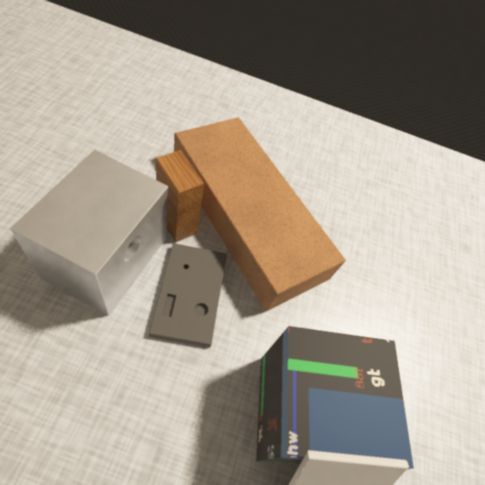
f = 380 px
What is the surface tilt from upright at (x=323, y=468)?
Roughly 24 deg.

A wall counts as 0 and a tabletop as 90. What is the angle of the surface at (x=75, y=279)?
Roughly 0 deg.

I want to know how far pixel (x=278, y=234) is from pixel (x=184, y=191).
Roughly 9.1 centimetres.

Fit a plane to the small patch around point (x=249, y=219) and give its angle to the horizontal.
Roughly 0 deg.

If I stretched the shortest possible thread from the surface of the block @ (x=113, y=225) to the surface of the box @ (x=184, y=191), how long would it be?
Roughly 0.5 centimetres.

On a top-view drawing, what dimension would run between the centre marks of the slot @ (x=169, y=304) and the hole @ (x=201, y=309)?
Roughly 2.6 centimetres.

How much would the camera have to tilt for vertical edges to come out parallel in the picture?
Roughly 57 deg.

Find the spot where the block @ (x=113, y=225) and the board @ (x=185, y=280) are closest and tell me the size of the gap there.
Roughly 0.9 centimetres.

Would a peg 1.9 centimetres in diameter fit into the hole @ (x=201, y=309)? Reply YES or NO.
NO.

